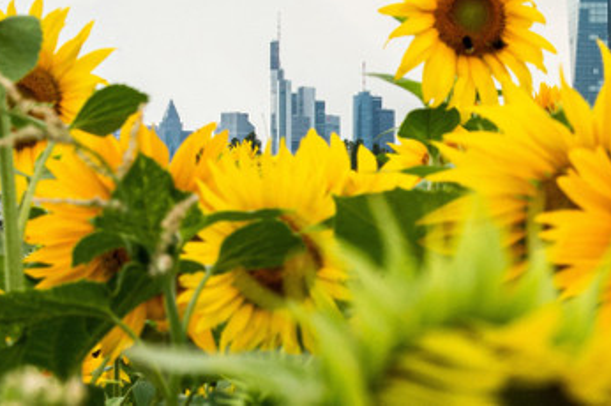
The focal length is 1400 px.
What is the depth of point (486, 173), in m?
1.028
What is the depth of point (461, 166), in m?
1.021
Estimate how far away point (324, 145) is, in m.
1.279
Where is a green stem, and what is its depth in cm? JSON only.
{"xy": [7, 203], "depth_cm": 111.6}
